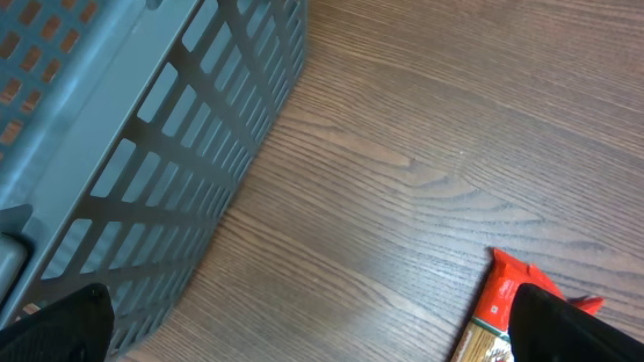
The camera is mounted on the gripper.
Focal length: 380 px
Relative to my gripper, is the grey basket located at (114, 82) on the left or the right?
left
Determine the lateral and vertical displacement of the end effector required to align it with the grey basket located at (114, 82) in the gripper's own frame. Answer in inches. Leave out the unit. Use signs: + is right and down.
-2.3, -1.8
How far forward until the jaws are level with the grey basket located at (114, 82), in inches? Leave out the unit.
1.8
